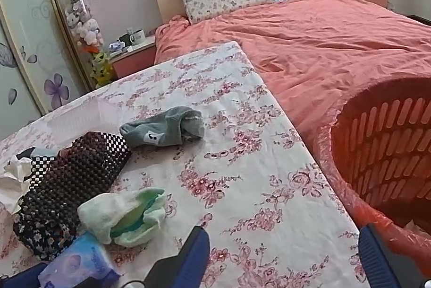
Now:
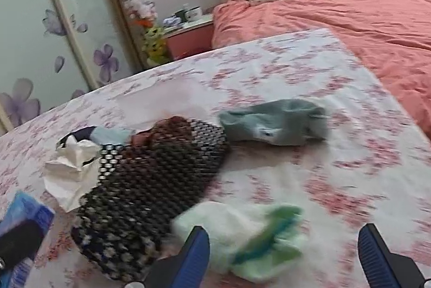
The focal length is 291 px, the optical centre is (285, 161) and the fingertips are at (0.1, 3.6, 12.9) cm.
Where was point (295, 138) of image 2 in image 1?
[174, 138]
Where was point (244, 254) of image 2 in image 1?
[123, 228]
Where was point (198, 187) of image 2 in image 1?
[102, 185]
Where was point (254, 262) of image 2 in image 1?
[128, 233]
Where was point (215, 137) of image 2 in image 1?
[118, 146]
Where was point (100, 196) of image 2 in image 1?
[31, 196]
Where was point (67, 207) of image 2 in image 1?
[12, 211]
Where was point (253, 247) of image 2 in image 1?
[129, 222]
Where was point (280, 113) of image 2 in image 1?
[166, 120]
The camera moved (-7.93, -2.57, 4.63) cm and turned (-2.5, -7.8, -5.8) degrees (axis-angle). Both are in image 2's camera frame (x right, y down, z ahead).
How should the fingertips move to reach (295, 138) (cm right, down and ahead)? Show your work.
In image 1: (174, 138)
Lens distortion: too large to triangulate
Depth by eye: about 25.0 cm
Right of the camera = (x - centre x) * depth / focal length = (295 - 285) * 25.0 / 291 = 0.9 cm
Down from the camera = (y - centre y) * depth / focal length = (138 - 161) * 25.0 / 291 = -2.0 cm
From the fingertips = (right, down, depth) - fingertips = (0.9, -2.0, 25.0) - (0.1, 3.6, 12.9) = (0.8, -5.6, 12.1) cm
Would closing now pinch that exact spot? no
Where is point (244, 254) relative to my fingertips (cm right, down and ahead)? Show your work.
In image 1: (123, 228)
Lens distortion: too large to triangulate
Depth by eye: about 16.6 cm
Right of the camera: about -2.4 cm
Down from the camera: about 5.5 cm
From the fingertips = (right, down, depth) - fingertips = (-2.4, 5.5, 16.6) - (0.1, 3.6, 12.9) = (-2.5, 1.9, 3.7) cm
Would closing now pinch that exact spot? no
